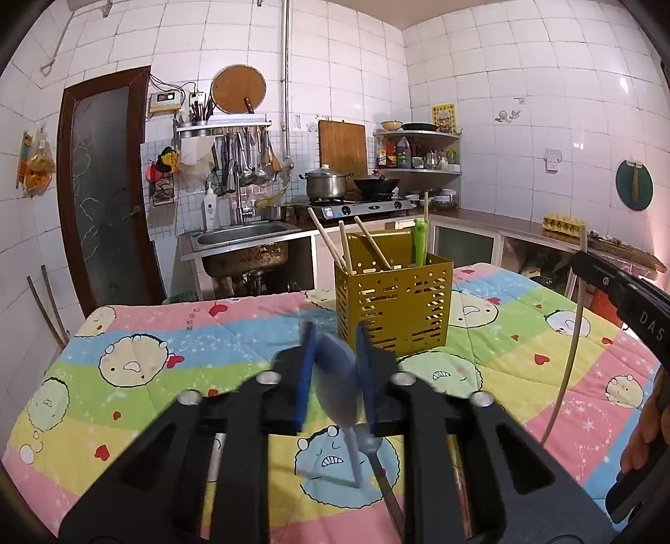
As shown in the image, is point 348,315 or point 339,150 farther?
point 339,150

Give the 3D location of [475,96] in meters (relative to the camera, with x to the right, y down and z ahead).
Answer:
(1.168, -1.422, 1.574)

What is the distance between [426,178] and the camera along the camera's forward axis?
2196 mm

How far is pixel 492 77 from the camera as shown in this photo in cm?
137.4

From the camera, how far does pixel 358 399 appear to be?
96 millimetres

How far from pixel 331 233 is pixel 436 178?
1.392 metres

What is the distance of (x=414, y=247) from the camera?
388 mm

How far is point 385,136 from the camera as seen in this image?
1.974 metres

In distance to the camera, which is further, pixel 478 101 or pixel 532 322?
pixel 478 101

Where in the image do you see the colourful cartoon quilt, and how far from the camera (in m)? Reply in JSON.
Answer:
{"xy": [146, 334], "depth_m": 0.370}

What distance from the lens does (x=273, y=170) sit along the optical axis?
5.025 ft

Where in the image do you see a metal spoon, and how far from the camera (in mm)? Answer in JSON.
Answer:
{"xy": [377, 465], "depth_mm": 184}

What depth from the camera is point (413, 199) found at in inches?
82.86

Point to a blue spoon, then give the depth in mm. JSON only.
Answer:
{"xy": [341, 384], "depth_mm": 100}

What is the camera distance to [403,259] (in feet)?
1.278

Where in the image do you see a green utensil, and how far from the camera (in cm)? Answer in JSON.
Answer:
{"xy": [420, 245], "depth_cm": 38.0}

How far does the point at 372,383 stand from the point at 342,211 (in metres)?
1.345

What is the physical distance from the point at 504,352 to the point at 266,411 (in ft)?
1.224

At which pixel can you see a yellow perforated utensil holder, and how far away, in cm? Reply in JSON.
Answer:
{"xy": [393, 305], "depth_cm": 31.7}

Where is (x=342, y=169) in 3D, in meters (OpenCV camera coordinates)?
(0.059, -0.738, 1.871)

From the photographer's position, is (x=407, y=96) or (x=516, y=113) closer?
(x=516, y=113)

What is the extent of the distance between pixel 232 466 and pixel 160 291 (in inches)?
67.65
